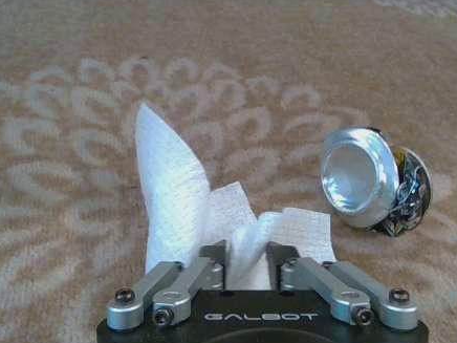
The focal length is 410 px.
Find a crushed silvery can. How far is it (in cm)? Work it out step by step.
Position in the image: (376, 184)
Opposite edges: (321, 167), (430, 193)
Span in pixels = sqrt((430 - 321)^2 + (193 - 167)^2) = 112 px
Actual span: about 7.1 cm
Distance = focal length * actual span / span in pixels = 410 * 7.1 / 112 = 26.0 cm
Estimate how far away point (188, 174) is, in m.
0.207
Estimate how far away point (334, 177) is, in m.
0.280
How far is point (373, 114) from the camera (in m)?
0.402
